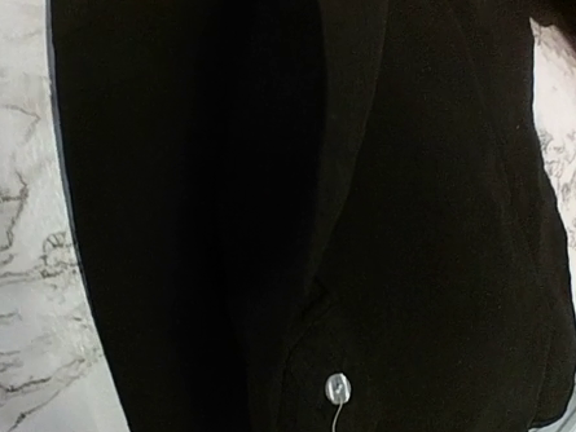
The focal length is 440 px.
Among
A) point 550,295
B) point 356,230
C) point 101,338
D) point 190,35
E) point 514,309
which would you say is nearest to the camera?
point 101,338

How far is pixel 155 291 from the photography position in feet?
0.50

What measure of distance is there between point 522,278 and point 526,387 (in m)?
0.08

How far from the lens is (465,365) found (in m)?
0.23

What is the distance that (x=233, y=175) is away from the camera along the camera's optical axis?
0.17 metres

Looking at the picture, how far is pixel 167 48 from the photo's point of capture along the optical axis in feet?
0.55

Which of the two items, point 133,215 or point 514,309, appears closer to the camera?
point 133,215

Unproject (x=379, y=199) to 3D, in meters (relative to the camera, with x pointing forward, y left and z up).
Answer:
(0.212, -0.045, 0.008)

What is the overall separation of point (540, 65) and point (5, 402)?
19.01 inches

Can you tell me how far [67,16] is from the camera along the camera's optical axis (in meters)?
0.15

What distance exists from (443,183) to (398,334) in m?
0.09

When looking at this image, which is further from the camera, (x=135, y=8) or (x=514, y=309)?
(x=514, y=309)

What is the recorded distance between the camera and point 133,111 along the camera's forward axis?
0.16 meters

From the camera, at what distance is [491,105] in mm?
288

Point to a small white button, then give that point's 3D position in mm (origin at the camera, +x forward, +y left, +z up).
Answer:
(337, 387), at (182, -22, -76)

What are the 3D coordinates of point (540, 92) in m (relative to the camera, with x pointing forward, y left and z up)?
(0.357, -0.238, 0.120)

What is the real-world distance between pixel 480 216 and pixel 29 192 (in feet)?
0.79

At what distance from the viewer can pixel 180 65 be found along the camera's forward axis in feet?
0.56
